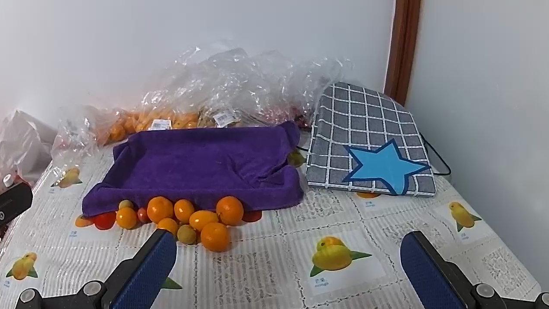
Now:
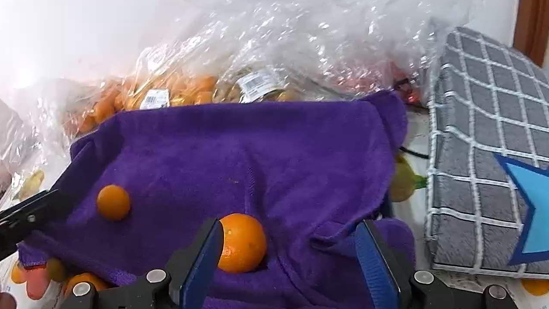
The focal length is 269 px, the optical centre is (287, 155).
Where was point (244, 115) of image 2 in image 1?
[218, 134]
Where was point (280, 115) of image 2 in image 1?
[237, 134]
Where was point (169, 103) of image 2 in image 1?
[171, 127]
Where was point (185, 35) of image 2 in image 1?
[176, 86]
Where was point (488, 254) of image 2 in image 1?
[331, 178]
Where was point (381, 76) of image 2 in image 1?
[288, 113]
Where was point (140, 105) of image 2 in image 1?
[149, 128]
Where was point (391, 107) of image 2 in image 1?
[291, 128]
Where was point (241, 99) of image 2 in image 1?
[215, 126]
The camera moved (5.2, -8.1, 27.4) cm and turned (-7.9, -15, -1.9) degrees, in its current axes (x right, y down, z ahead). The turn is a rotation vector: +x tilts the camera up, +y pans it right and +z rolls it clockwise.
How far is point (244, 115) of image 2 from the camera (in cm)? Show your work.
Same point in image 1: (218, 134)
Lens distortion: small
With the camera's turn undone = (218, 134) rotated by (7.9, 15, 1.9) degrees = (291, 96)
Shift in x = 291 − 244 = 47 px
Pixels from centre = 291 − 287 = 4 px
Depth = (focal length × move right − pixels from centre × move ahead) ÷ shift = (269 × 5.2 − 4 × 27.4) ÷ 47 = (1398.8 − 109.6) ÷ 47 = 1289.2 ÷ 47 = 27.4 cm
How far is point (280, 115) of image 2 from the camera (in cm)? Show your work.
Same point in image 1: (237, 134)
Lens distortion: small
With the camera's turn undone = (237, 134) rotated by (7.9, 15, 1.9) degrees = (309, 96)
Shift in x = 309 − 280 = 29 px
Pixels from centre = 309 − 287 = 22 px
Depth = (focal length × move right − pixels from centre × move ahead) ÷ shift = (269 × 5.2 − 22 × 27.4) ÷ 29 = (1398.8 − 602.8) ÷ 29 = 796 ÷ 29 = 27.4 cm
